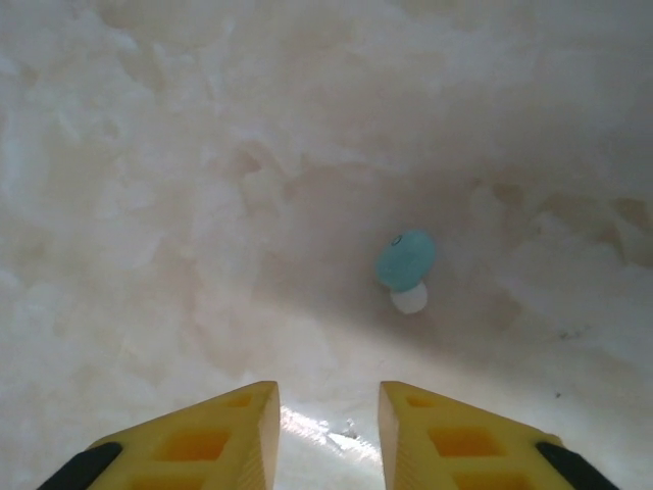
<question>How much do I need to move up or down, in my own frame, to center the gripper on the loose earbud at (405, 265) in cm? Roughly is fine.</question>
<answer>1 cm up.</answer>
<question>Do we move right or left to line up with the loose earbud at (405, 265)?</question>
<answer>Right.</answer>
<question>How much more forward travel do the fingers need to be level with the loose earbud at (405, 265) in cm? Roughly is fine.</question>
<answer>Around 5 cm.</answer>
